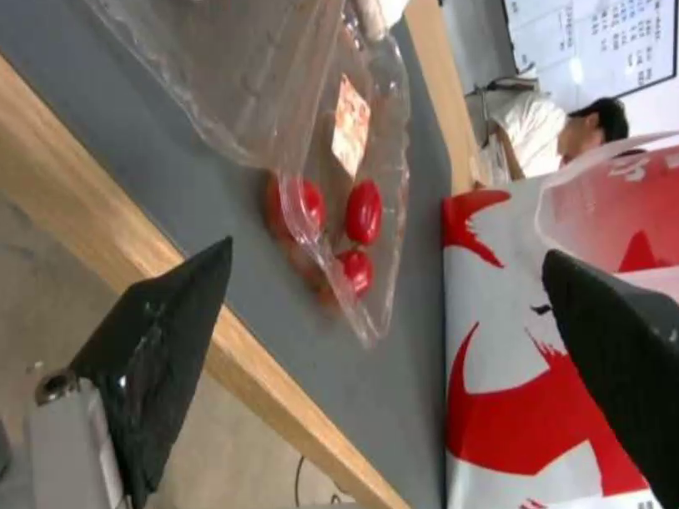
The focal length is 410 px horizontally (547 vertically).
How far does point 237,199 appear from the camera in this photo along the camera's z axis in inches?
7.16

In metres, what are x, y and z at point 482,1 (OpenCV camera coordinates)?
(1.036, -1.373, 2.886)

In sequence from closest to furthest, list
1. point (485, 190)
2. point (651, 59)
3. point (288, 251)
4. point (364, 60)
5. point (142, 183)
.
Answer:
point (142, 183)
point (288, 251)
point (364, 60)
point (485, 190)
point (651, 59)

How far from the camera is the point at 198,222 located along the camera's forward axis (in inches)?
6.34

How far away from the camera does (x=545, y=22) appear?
9.051 ft

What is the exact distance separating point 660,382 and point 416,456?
0.868 ft

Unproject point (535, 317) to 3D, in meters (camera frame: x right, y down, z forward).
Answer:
(0.173, 0.041, 0.346)

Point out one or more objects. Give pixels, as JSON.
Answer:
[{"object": "clear tray", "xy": [289, 86]}]

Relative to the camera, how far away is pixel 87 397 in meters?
0.072

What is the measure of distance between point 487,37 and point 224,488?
9.771 feet

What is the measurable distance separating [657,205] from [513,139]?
191.0cm

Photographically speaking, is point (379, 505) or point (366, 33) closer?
point (379, 505)

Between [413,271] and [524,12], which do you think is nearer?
[413,271]

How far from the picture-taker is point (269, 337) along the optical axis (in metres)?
0.188

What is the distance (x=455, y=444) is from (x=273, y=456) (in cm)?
96.2

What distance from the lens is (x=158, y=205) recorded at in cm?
14.7

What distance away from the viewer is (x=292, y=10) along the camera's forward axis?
0.239 metres

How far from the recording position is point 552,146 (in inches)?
83.88
